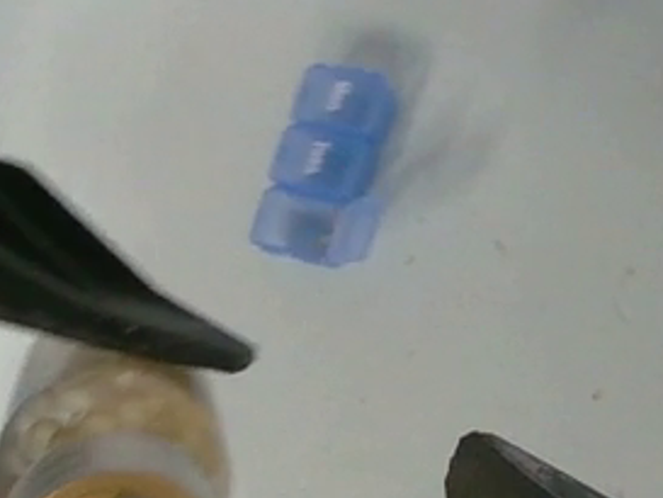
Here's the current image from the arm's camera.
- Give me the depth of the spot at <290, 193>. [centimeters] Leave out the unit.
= 46.3
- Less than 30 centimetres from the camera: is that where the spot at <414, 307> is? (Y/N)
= N
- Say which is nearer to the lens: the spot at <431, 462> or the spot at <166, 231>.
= spot at <431, 462>
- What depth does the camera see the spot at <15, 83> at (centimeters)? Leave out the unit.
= 57.6
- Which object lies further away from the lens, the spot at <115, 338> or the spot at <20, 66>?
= spot at <20, 66>
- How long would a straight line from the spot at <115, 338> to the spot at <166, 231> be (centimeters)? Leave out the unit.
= 30.1
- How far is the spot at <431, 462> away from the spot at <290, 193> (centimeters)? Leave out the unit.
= 13.0
